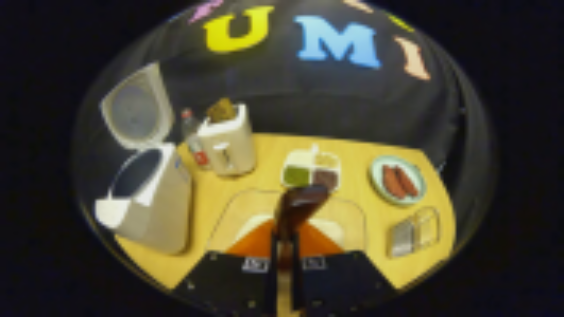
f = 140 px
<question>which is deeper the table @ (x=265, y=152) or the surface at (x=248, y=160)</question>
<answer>The table @ (x=265, y=152).</answer>
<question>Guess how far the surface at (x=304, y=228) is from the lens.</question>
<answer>11.4 centimeters.</answer>
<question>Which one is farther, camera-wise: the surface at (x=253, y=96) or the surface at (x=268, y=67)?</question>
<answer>The surface at (x=253, y=96).</answer>
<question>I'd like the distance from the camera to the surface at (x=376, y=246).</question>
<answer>18.7 centimeters.</answer>
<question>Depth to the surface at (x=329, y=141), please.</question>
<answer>49.5 centimeters.</answer>
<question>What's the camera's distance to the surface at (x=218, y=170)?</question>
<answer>34.5 centimeters.</answer>
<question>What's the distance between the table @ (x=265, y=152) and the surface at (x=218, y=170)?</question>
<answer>17.2 centimeters.</answer>
